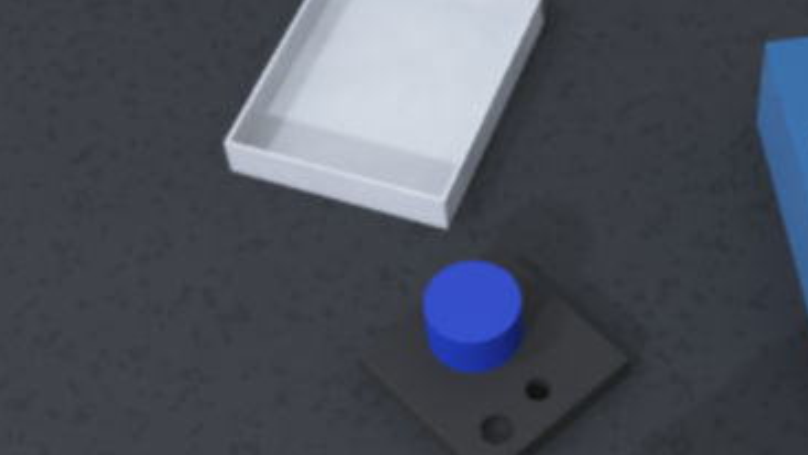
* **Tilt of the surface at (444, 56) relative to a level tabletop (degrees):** 0 degrees
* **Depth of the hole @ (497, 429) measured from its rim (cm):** 0.5 cm
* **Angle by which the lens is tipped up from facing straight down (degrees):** 36 degrees
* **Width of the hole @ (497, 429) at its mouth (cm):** 1.3 cm
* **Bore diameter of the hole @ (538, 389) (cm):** 1.0 cm
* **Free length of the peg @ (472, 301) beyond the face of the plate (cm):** 2.1 cm
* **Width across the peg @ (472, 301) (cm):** 3.7 cm
